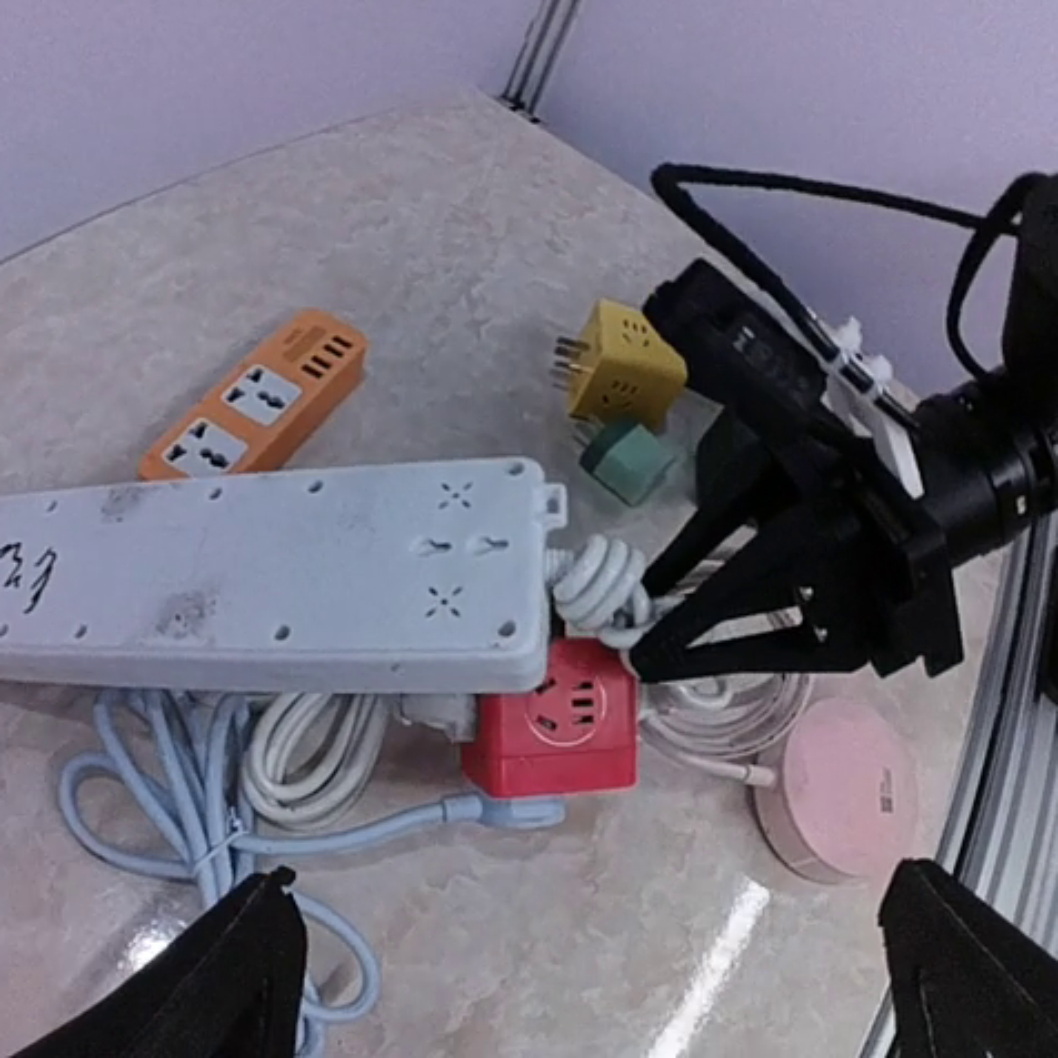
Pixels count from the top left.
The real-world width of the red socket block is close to 0.056 m.
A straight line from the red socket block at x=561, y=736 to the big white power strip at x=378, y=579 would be 0.083 m long.
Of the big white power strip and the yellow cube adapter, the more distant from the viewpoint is the yellow cube adapter.
